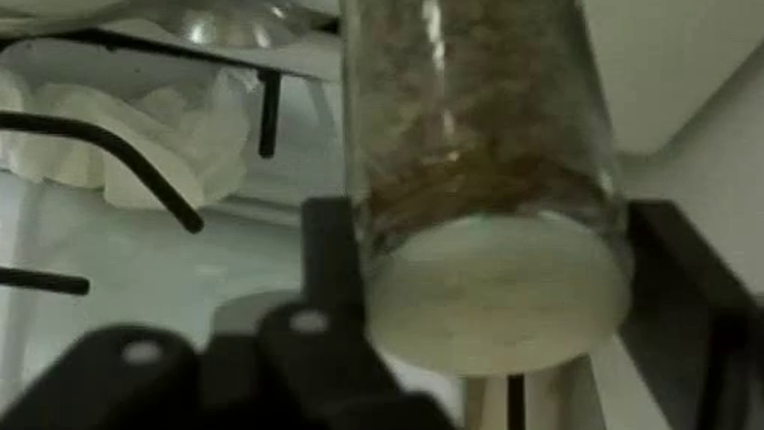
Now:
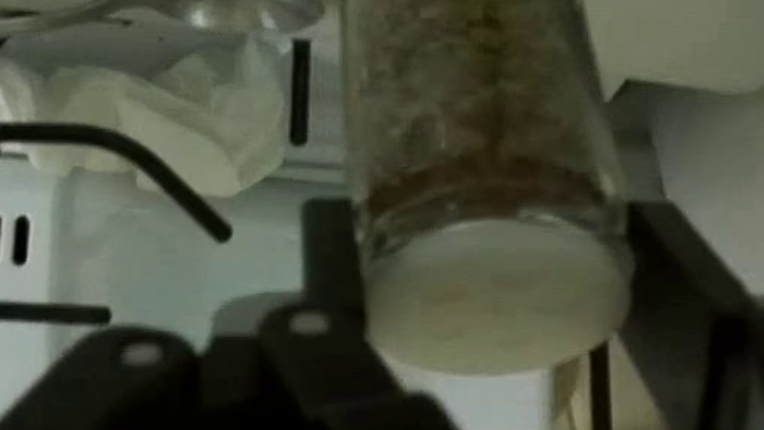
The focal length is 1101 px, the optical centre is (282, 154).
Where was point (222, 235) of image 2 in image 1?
[195, 229]
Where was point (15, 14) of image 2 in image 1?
[27, 15]
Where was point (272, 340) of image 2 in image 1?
on the gripper
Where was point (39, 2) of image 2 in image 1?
[52, 6]
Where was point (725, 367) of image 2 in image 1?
on the gripper
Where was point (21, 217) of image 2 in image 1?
out of view
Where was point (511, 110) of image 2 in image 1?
moved
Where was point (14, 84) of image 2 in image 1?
[6, 90]
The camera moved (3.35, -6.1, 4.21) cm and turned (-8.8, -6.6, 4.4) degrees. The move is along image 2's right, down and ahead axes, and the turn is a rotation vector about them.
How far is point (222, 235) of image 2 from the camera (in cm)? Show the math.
Same point in image 1: (195, 229)
Lens distortion: small
Without the rotation = (195, 229) rotated by (8.8, 6.6, -4.4) degrees = (322, 61)
Disparity in y = 61 − 235 = -174 px
Pixels from centre = 61 − 154 = -93 px
Depth = (focal length × move down − pixels from centre × move ahead) / disparity = (1101 × (-6.1) − (-93) × 4.21) / (-174) = (-6716.1 − (-391.53)) / (-174) = -6324.57 / (-174) = 36.3 cm
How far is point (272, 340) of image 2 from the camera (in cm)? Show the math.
Same point in image 1: it moves with the camera, so can't triangulate
Estimated depth ≈ 12.3 cm
